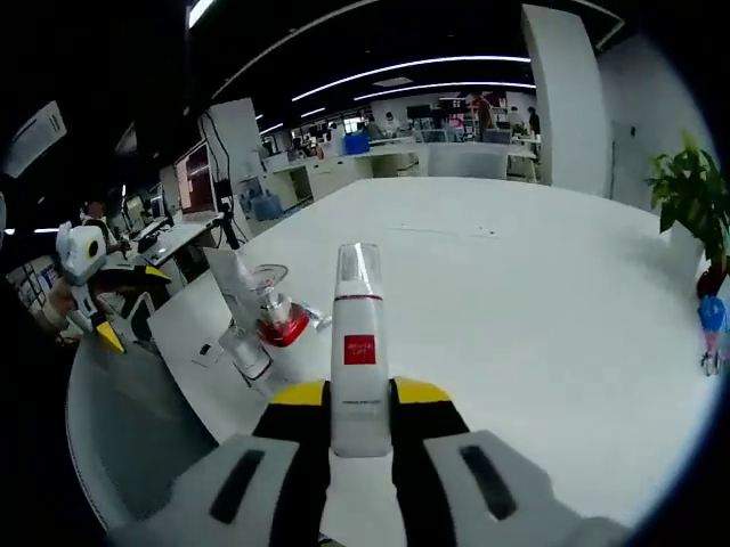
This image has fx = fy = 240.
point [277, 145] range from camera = 472.2 centimetres
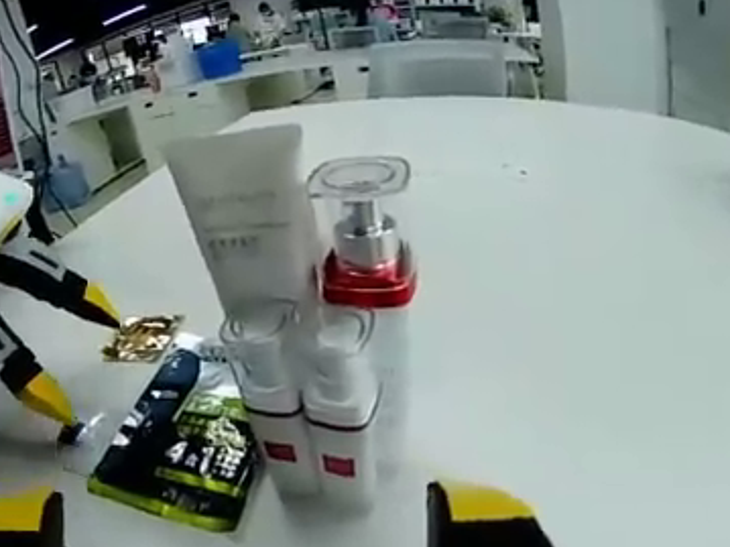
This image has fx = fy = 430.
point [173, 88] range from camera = 257.7 centimetres
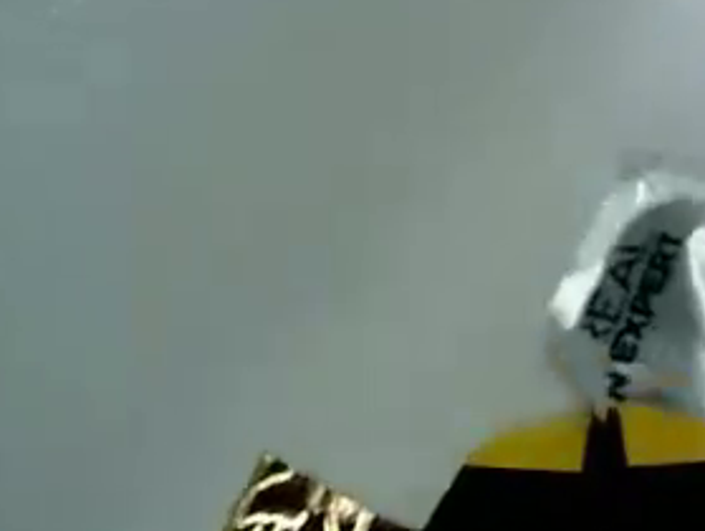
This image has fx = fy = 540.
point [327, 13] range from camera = 26.8 centimetres
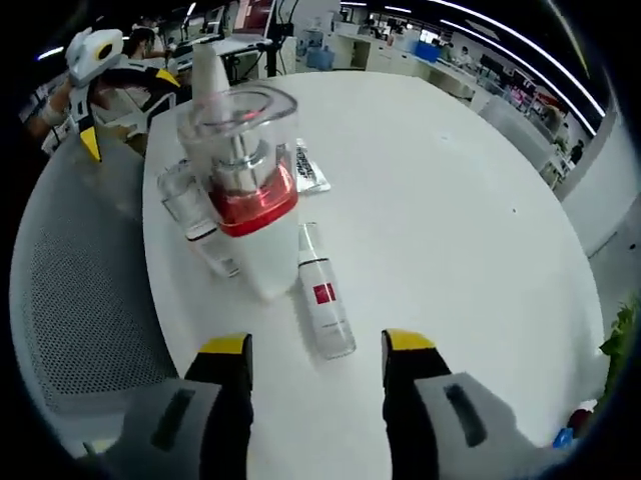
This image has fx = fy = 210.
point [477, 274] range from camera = 21.2 centimetres
